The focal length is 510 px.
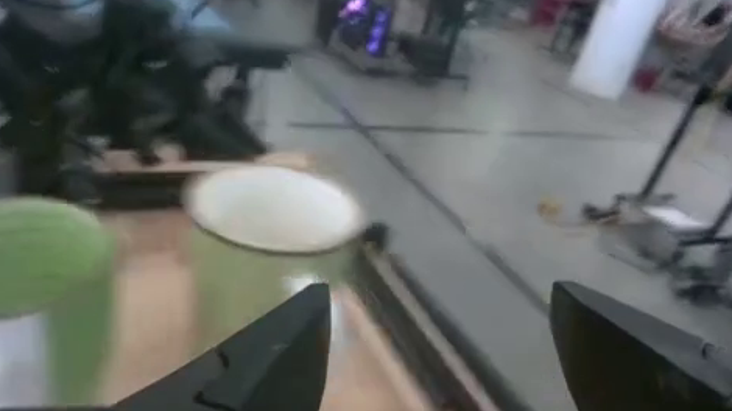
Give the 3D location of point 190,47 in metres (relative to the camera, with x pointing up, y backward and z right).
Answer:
(0.170, -0.555, -0.188)

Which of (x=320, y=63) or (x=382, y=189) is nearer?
(x=382, y=189)

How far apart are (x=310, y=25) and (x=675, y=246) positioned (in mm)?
4096

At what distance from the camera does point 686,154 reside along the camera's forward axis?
4.199 m

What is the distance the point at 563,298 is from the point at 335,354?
0.278 meters

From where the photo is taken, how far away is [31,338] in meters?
0.206

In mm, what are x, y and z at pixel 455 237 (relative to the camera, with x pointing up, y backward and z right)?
(-161, -2517, 451)

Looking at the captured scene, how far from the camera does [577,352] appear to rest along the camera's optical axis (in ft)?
0.300

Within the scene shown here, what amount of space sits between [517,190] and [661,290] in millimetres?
1011

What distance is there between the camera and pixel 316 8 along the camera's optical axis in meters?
5.673

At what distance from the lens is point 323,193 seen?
0.995 ft

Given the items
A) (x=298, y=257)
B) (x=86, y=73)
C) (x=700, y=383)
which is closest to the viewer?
(x=700, y=383)

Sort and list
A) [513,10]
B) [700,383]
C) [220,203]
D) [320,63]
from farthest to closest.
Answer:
[513,10] → [320,63] → [220,203] → [700,383]

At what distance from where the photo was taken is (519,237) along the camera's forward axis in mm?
2645

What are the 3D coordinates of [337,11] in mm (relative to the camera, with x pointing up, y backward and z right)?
(1836, -4834, -267)

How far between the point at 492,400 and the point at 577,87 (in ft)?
18.208

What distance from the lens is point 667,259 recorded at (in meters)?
2.790

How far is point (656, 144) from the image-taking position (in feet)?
15.099

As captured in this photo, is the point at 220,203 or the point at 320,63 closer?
the point at 220,203

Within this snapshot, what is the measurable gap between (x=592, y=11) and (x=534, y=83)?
99.4 centimetres

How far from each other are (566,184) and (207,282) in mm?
3431

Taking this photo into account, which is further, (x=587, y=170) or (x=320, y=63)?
(x=320, y=63)

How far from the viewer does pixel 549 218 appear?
9.530 feet
